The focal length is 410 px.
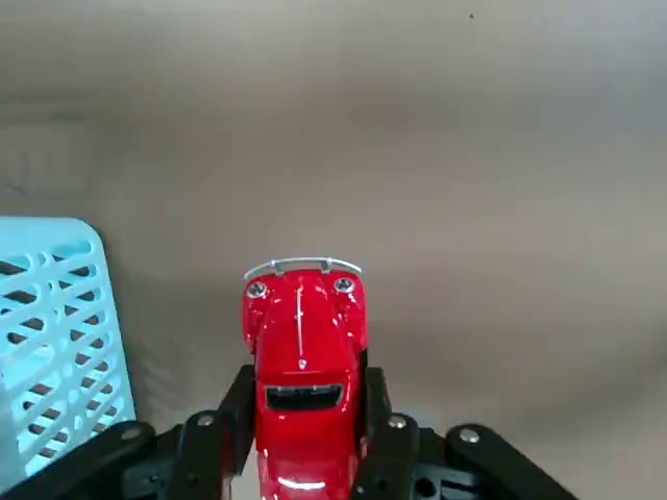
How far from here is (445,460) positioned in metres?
0.099

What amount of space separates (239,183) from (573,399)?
35.8 cm

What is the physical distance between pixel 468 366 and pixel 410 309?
7.6 centimetres

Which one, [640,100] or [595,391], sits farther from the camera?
[595,391]

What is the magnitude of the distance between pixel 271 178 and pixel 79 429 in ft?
0.756

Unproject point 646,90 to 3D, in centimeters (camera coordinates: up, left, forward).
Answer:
(13.4, -25.1, 32.4)

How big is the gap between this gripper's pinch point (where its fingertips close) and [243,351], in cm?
21.9

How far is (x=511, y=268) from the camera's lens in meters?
0.348

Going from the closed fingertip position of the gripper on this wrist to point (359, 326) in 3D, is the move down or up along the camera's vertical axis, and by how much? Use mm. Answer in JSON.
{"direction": "up", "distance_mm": 26}

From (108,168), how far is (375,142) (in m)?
0.221

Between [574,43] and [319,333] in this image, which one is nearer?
[319,333]

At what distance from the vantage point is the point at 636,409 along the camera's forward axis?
372 mm

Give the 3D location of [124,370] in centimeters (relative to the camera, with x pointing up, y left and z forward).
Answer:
(-10.0, 18.4, 35.0)

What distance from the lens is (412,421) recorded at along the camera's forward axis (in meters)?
0.107

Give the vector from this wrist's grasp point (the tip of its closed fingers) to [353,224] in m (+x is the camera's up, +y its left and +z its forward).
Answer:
(0.077, -0.024, 0.185)

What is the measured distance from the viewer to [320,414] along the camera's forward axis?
0.121m

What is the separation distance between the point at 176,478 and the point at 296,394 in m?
0.048

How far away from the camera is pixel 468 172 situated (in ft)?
1.096

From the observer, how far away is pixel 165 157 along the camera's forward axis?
33.0 cm

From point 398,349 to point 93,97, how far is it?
330mm

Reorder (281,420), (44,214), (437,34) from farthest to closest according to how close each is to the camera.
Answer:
(44,214), (437,34), (281,420)

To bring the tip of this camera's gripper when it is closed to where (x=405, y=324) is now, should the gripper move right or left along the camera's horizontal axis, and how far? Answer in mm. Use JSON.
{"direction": "right", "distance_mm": 70}

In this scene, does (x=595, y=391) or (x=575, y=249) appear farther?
(x=595, y=391)

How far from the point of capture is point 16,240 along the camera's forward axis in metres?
0.240

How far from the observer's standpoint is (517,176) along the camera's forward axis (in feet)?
1.099

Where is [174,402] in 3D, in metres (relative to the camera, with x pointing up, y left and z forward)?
(-0.134, 0.147, 0.367)

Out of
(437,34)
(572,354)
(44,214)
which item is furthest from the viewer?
(572,354)
